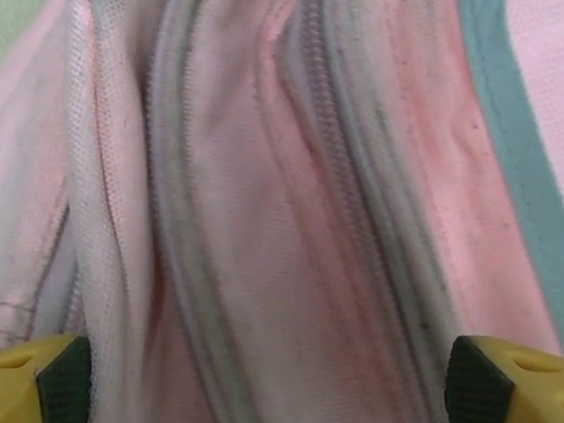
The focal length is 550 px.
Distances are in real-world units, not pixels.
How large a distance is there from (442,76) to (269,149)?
4.2cm

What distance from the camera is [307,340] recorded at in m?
0.108

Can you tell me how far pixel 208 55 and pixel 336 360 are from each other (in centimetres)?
6.3

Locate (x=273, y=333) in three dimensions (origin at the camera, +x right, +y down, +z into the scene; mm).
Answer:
(-2, 23, 106)

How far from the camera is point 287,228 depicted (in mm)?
107

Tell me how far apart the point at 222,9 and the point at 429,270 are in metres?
0.063

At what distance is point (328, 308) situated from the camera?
10.8 cm

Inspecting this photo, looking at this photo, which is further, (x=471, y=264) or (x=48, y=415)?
(x=471, y=264)

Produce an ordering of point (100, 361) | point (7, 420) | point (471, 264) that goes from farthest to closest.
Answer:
point (471, 264) > point (100, 361) > point (7, 420)

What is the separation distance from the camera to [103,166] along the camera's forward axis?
9.3 cm

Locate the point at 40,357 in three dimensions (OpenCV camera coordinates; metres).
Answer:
(-0.036, 0.022, 0.083)

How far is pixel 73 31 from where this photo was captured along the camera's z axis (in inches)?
3.59

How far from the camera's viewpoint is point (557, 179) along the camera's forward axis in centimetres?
12.8

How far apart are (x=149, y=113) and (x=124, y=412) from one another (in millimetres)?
53

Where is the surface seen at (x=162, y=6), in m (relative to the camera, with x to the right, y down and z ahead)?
(-0.023, -0.039, 0.101)

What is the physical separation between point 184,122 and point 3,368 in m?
0.049

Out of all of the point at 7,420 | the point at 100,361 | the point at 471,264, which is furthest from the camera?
the point at 471,264

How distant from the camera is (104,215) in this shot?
92 mm

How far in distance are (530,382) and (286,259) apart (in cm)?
4.7

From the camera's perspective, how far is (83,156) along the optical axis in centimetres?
9.1

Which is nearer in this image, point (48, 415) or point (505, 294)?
point (48, 415)

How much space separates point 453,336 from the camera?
0.338 feet

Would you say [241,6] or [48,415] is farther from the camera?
[241,6]
